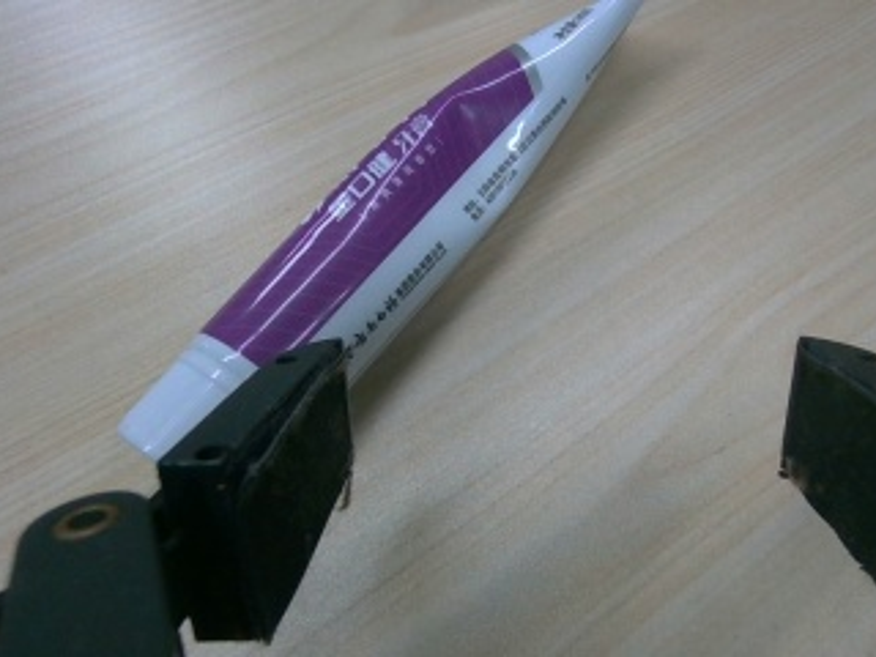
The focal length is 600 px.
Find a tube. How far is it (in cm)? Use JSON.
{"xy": [343, 283], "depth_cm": 12.3}
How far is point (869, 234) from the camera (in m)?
0.165
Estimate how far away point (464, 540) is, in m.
0.120
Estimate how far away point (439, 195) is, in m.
0.138
